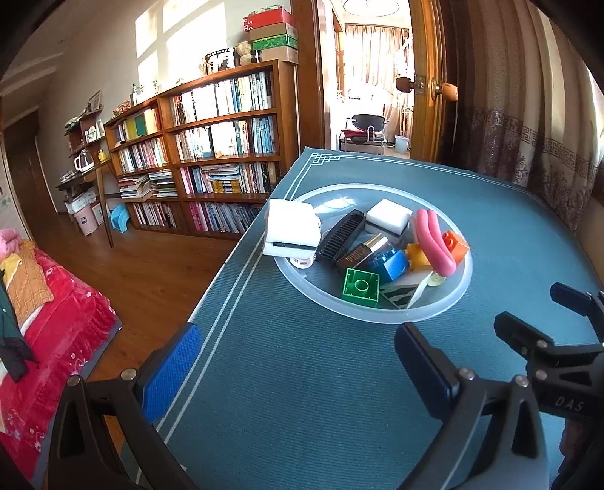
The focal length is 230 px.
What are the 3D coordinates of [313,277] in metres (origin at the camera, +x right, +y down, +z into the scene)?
(0.016, 0.020, 0.231)

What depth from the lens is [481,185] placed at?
414mm

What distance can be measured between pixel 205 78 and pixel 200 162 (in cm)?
51.9

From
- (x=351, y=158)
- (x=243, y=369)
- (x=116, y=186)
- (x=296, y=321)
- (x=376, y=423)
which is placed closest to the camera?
(x=376, y=423)

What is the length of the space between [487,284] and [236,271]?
30.0cm

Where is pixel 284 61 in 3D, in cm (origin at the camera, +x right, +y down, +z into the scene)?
(-6.4, -93.6, 81.0)

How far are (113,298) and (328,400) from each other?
62.12 inches

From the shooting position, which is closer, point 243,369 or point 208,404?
point 208,404

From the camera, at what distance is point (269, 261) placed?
0.27m

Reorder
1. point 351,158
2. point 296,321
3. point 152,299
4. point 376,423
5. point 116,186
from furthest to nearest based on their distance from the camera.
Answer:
point 116,186
point 152,299
point 351,158
point 296,321
point 376,423

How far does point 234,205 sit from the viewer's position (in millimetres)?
1412

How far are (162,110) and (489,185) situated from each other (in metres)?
1.64

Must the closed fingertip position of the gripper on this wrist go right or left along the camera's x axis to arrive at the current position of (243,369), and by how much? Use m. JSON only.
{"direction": "left", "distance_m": 0.044}

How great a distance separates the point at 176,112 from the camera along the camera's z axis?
42.99 inches

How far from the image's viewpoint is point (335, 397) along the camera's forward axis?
0.480 ft

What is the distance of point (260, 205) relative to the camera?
1.35 meters

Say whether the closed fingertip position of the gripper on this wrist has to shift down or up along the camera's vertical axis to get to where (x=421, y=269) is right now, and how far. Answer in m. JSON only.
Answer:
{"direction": "up", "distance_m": 0.024}

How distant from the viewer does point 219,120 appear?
1072 mm

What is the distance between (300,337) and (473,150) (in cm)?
87.9

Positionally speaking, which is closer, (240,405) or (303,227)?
(240,405)

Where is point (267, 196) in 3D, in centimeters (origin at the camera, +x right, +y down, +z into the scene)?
(-17.2, -34.8, 129.1)

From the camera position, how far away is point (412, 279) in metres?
0.18

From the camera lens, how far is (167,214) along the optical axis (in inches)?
63.87

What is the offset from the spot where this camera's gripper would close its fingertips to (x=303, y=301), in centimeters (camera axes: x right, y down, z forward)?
(0.6, 0.7, 8.7)

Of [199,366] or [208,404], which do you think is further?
[199,366]

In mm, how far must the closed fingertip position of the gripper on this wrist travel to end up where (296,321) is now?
74

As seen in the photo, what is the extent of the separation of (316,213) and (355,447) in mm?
263
